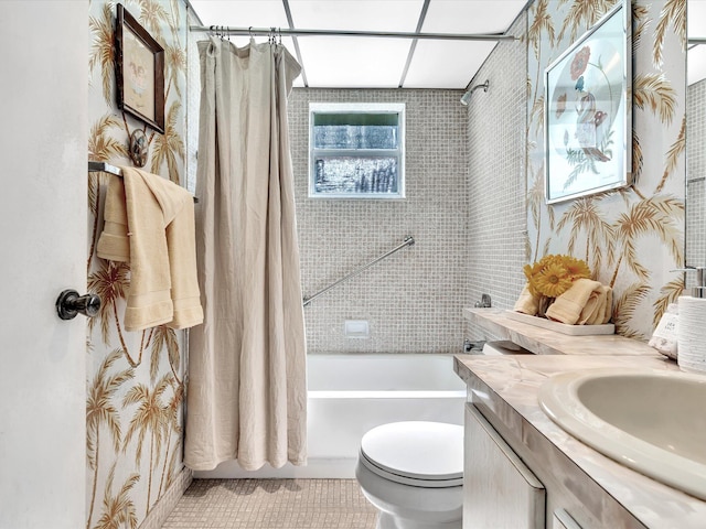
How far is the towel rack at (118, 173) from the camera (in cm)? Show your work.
Edges: (87, 164), (195, 196)
Actual size ≈ 29.0 cm
Size in the image = √((195 - 87)² + (196 - 164)²) = 113 px
Focal length ≈ 390 px
Distance = focal length · actual size / size in the image = 390 · 29.0 / 113 = 100.1 cm
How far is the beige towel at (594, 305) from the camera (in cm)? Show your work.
Edges: (608, 286), (589, 325)
Actual size ≈ 12.8 cm
Size in the image = √((608 - 589)² + (325 - 286)²) = 43 px
Distance = focal length · actual size / size in the image = 390 · 12.8 / 43 = 116.1 cm
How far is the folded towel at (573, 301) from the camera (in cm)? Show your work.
Edges: (594, 280), (562, 323)
Actual size ≈ 15.9 cm
Size in the image = √((594 - 562)² + (323 - 280)²) = 54 px
Distance = focal length · actual size / size in the image = 390 · 15.9 / 54 = 114.8 cm
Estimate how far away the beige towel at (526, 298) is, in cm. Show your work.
Edges: (527, 284), (519, 313)
Actual size ≈ 10.4 cm
Size in the image = √((527 - 519)² + (313 - 284)²) = 30 px
Distance = focal length · actual size / size in the image = 390 · 10.4 / 30 = 135.2 cm
